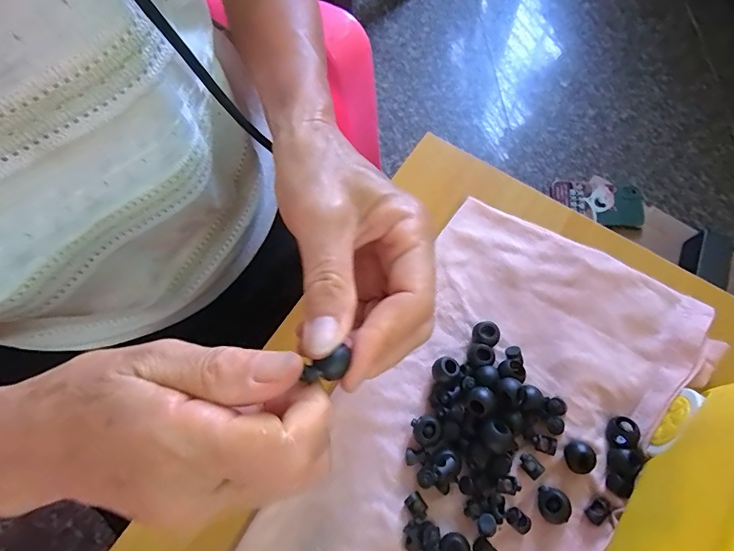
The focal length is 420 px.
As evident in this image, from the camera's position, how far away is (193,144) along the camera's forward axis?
0.259 m

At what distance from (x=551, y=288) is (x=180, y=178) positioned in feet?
0.762

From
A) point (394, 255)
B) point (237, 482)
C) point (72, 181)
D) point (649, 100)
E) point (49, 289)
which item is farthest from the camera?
point (649, 100)

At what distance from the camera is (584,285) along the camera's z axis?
0.238 meters

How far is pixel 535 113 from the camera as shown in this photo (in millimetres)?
975

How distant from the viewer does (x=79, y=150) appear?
21.5cm

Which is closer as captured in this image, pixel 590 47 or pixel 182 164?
pixel 182 164

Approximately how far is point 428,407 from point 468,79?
3.241 ft

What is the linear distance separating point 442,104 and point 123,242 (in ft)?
2.880

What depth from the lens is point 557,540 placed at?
0.656 ft

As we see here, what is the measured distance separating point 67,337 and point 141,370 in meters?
0.215

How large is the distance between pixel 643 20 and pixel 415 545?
1.487 meters

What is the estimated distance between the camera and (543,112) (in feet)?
3.192

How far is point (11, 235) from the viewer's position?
22.4cm

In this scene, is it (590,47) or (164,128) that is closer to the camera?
(164,128)

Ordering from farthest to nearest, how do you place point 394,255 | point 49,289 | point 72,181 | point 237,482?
point 49,289
point 72,181
point 394,255
point 237,482

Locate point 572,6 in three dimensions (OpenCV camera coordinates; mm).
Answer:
(581, -751, 1106)

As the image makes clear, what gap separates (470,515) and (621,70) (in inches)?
47.61

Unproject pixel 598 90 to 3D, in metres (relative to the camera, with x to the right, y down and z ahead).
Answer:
(0.590, -0.468, 0.993)

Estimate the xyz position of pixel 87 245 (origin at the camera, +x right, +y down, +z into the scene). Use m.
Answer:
(-0.157, -0.017, 0.256)

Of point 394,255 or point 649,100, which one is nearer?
point 394,255

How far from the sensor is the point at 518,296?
0.805 feet

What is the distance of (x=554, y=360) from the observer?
22.8cm
